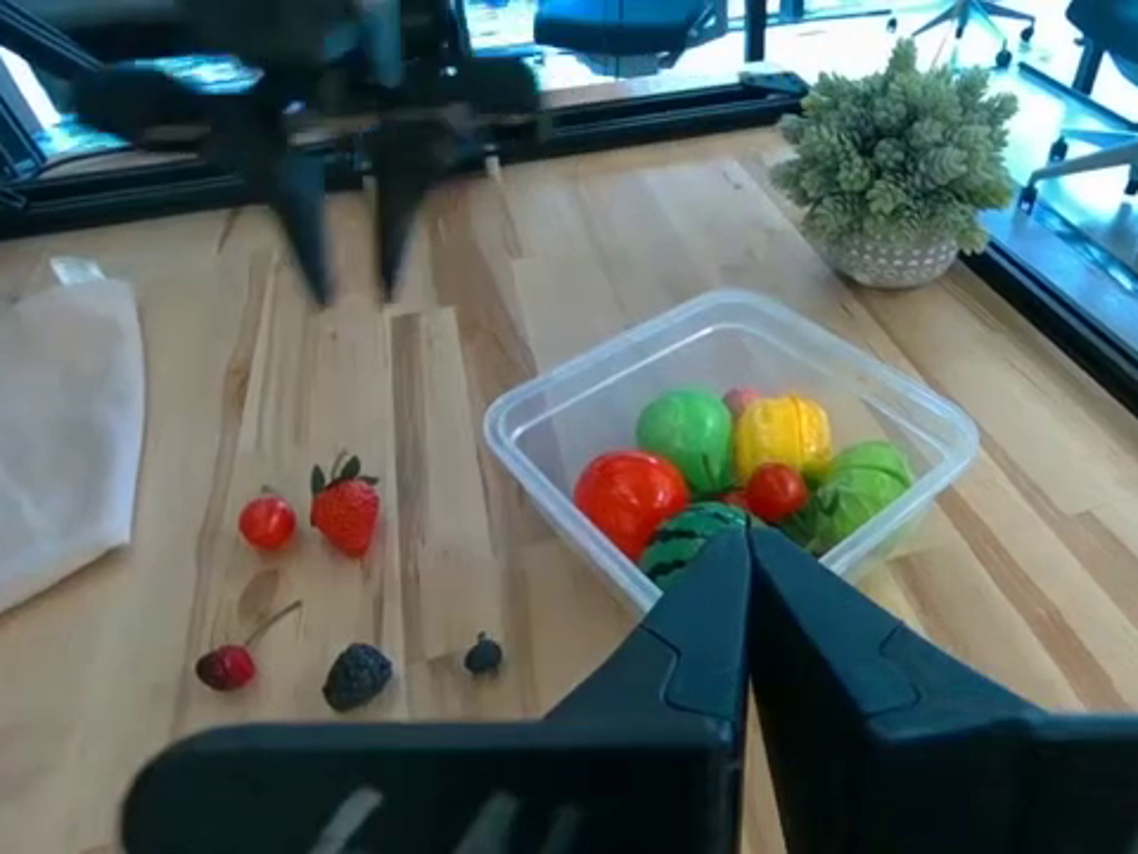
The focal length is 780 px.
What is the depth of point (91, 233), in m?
0.638
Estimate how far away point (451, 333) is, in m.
0.516
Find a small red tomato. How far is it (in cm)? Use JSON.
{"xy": [774, 487], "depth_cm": 34.5}
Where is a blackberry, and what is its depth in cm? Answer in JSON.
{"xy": [359, 679], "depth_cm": 31.8}
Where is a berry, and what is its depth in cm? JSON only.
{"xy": [484, 655], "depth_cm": 32.9}
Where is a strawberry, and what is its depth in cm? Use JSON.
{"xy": [347, 501], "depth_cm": 37.2}
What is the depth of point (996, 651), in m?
0.332
